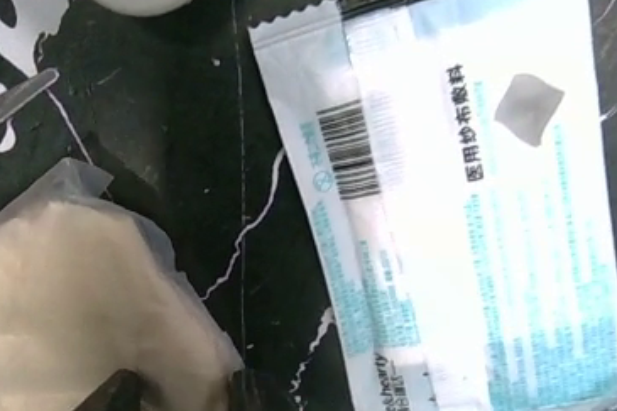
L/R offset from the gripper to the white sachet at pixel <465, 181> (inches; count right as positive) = +2
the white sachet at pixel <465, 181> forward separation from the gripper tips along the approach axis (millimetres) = 18
